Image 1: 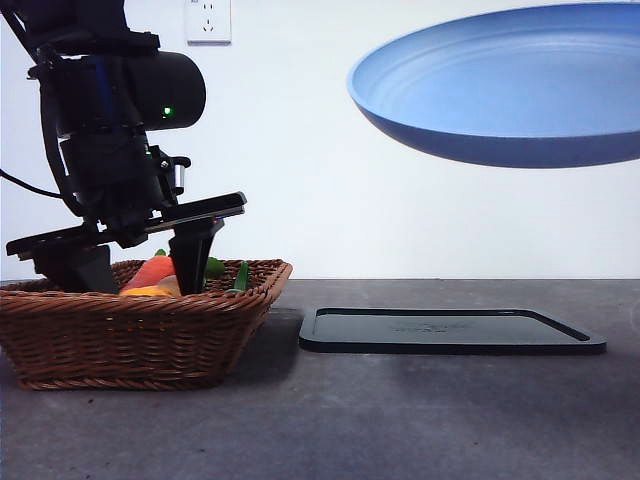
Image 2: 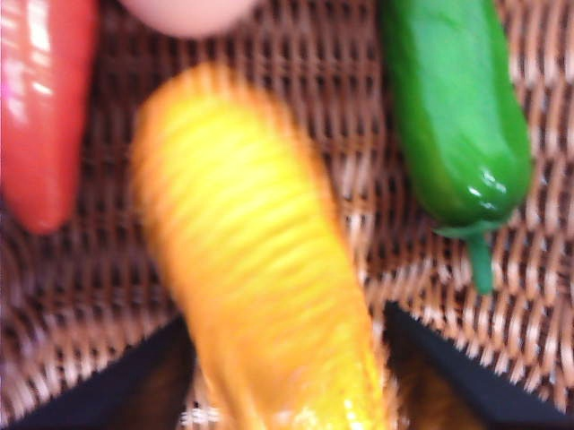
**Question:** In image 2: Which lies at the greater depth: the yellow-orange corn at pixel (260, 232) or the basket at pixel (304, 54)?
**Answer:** basket

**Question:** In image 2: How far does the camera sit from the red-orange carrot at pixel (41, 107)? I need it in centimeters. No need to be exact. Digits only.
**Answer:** 9

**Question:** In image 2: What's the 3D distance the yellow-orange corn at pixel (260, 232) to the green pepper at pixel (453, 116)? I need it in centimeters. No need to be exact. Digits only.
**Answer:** 6

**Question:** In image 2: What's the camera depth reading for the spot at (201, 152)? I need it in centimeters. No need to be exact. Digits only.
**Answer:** 9

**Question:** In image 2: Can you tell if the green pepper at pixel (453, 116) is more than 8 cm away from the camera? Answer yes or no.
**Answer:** yes

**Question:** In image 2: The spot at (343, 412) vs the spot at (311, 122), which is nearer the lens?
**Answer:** spot at (343, 412)

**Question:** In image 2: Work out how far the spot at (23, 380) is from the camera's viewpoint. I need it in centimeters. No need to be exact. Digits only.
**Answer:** 12

